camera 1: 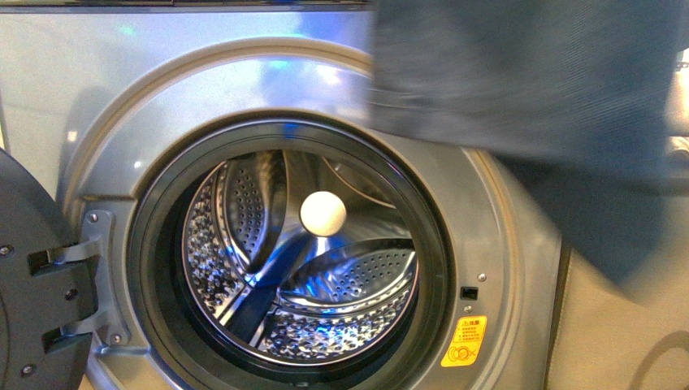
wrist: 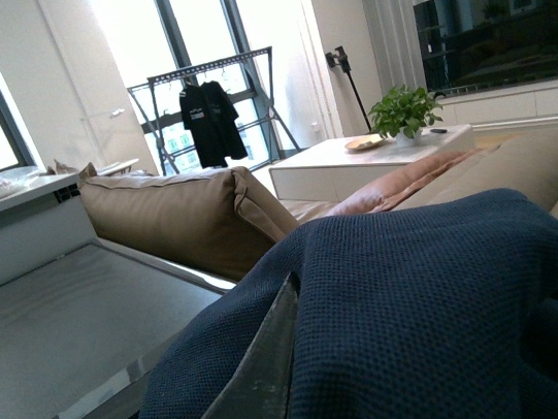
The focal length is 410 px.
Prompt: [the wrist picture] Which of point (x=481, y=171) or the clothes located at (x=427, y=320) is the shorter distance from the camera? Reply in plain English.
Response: The clothes located at (x=427, y=320) sits closer.

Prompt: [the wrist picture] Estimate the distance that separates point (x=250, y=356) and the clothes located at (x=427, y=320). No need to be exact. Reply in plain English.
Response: Roughly 1 inch in a straight line.

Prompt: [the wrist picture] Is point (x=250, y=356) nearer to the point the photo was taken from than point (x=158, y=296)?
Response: Yes

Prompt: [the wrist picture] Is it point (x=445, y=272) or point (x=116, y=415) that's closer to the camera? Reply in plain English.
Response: It looks like point (x=445, y=272) is nearer.

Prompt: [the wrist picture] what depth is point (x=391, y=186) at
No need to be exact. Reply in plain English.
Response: Roughly 40 inches.

